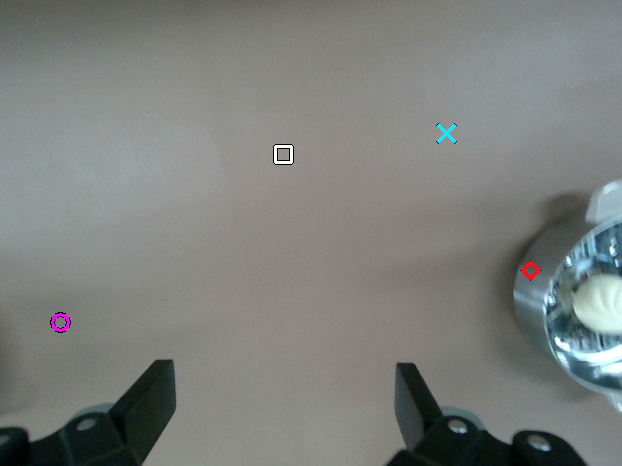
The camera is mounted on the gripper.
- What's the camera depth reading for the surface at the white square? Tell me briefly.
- 50.7 cm, roughly.
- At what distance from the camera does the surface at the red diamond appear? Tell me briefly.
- Somewhere near 50.2 cm.
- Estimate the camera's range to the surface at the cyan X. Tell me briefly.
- Roughly 50.2 cm.
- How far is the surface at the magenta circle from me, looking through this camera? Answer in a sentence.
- It's roughly 55.1 cm from the lens.
